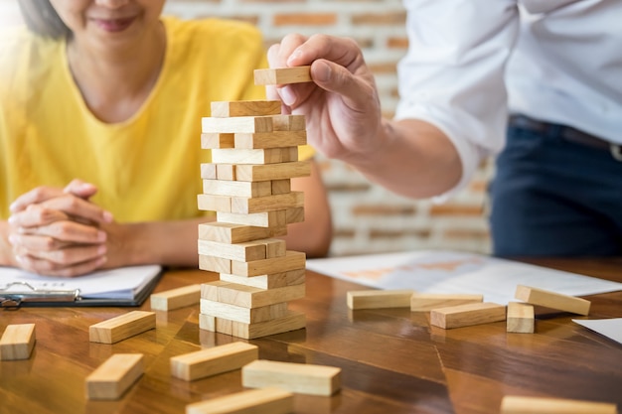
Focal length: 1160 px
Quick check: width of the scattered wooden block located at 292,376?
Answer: 20 millimeters
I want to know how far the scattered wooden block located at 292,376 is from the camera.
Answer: 842 millimeters
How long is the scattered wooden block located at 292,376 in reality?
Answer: 72 millimeters
